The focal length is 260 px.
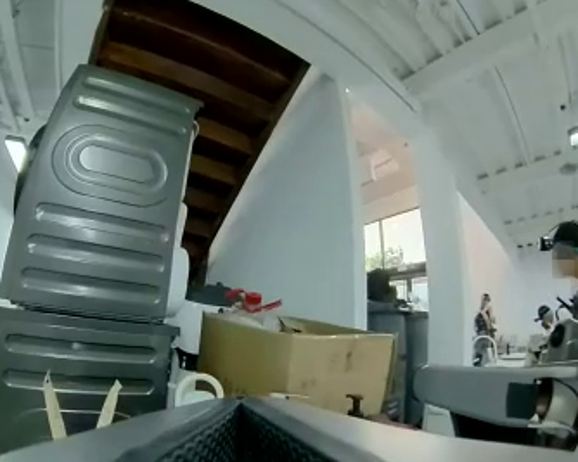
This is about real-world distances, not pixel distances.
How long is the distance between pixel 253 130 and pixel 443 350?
203.6 centimetres

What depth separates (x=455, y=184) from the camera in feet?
6.354

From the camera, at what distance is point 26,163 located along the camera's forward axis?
53.7 cm

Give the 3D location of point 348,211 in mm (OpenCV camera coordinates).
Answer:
(303, -99, 1351)

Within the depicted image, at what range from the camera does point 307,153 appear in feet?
5.698

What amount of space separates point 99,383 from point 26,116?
2.421 meters

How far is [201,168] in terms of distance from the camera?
1.898m

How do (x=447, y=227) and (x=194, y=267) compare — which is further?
(x=194, y=267)

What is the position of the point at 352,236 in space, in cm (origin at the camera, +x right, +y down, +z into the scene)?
(30.9, 2.2, 129.4)

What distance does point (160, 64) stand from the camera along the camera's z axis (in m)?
1.364

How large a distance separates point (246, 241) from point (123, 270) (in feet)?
4.857

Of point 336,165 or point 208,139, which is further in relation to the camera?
point 208,139

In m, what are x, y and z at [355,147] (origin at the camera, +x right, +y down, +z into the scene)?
(0.394, -0.487, 1.544)

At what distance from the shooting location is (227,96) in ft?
5.384

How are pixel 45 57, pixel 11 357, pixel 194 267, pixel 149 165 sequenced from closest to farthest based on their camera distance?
1. pixel 11 357
2. pixel 149 165
3. pixel 45 57
4. pixel 194 267

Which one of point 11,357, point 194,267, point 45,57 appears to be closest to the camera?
point 11,357

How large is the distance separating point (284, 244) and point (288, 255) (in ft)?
0.279

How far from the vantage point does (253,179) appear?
2252mm

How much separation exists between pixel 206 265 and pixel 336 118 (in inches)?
74.26

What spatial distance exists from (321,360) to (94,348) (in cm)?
62.5

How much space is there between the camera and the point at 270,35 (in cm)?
134.4

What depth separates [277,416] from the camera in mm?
81

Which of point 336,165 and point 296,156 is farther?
point 296,156
